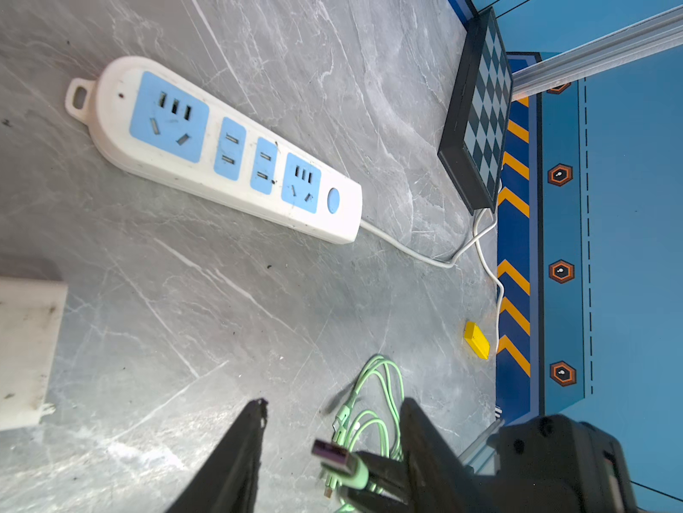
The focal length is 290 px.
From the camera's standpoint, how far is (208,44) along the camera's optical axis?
7.48 inches

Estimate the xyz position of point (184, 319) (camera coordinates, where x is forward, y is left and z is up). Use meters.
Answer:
(0.180, 0.100, -0.037)

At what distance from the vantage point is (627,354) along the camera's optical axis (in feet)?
1.81

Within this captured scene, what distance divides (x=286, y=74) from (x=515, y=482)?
10.94 inches

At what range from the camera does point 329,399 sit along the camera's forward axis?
272mm

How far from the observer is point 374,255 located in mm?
323

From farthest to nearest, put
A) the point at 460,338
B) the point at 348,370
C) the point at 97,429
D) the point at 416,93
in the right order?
the point at 460,338 → the point at 416,93 → the point at 348,370 → the point at 97,429

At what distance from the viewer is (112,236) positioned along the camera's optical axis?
153 mm

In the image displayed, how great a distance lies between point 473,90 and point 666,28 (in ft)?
1.35

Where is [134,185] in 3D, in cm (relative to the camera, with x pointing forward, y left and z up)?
(16.0, 11.8, 3.8)

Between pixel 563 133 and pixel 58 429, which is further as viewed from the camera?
pixel 563 133

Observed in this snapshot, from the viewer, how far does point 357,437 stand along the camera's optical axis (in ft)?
0.97

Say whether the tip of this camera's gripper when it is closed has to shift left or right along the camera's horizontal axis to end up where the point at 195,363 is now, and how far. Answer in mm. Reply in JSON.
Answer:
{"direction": "left", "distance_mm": 92}

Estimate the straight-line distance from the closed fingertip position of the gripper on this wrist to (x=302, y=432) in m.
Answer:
0.18

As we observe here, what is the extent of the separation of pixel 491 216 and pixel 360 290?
1.483 feet

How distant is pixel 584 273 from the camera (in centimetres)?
59.9

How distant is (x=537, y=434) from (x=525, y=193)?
67.5 centimetres

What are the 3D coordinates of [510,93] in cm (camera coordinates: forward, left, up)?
(59.8, -34.8, 31.6)

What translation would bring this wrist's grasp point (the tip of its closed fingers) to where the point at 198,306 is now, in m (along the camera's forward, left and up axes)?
(0.090, 0.091, 0.018)

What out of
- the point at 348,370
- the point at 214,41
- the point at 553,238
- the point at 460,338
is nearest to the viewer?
the point at 214,41

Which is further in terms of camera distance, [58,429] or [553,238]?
[553,238]

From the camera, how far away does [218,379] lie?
0.20 meters

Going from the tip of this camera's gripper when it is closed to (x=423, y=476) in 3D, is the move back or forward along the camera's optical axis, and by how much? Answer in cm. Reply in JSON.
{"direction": "back", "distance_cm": 2.2}

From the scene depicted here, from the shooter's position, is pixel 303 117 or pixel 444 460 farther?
pixel 303 117

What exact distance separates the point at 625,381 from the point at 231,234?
2.412 feet

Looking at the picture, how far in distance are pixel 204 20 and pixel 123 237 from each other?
0.15m

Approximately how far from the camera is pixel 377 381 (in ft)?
1.07
